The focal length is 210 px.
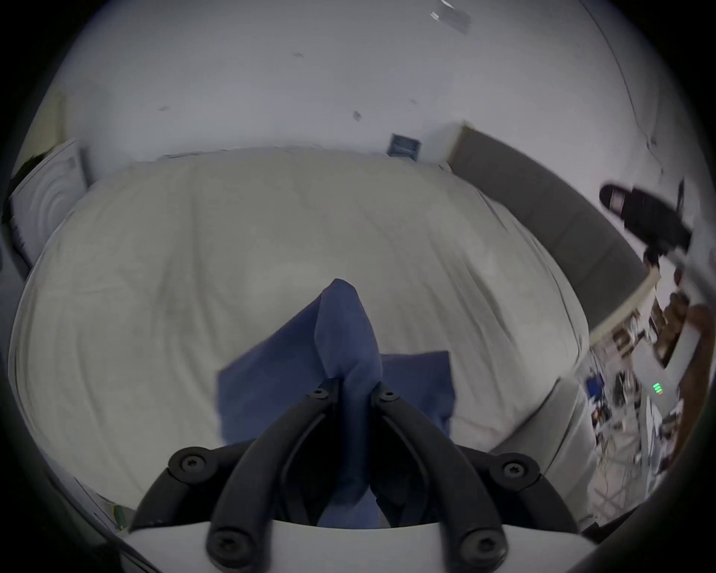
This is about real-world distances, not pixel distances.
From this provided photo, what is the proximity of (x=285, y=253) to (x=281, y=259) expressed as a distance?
1.6cm

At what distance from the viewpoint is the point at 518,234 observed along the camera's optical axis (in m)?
0.603

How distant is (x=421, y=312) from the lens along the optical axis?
327 mm

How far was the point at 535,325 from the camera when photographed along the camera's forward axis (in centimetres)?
37.2

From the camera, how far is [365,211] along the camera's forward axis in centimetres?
47.0

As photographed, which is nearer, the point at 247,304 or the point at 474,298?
the point at 247,304

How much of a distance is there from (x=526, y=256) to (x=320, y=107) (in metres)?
1.047

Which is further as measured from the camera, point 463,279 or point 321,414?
point 463,279

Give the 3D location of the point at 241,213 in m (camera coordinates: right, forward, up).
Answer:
(-0.238, 0.375, 0.151)

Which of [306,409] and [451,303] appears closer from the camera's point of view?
[306,409]

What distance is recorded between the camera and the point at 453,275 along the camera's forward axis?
15.79 inches

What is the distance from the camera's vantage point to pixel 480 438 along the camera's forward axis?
0.690ft

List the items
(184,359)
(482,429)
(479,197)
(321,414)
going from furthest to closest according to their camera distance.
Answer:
(479,197) > (482,429) > (184,359) > (321,414)

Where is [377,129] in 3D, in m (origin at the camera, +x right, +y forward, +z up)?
(0.097, 0.893, 0.813)

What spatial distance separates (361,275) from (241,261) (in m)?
0.196

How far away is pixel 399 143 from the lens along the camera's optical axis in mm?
972

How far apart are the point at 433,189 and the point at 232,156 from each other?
0.757 meters

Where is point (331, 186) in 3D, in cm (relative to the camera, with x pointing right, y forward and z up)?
(-7.2, 52.6, 27.2)

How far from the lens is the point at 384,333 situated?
11.32 inches

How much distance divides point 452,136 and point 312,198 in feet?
3.504

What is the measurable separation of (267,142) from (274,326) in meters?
0.979

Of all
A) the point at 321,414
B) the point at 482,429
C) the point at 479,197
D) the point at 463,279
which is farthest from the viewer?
the point at 479,197

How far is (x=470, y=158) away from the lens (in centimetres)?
85.0
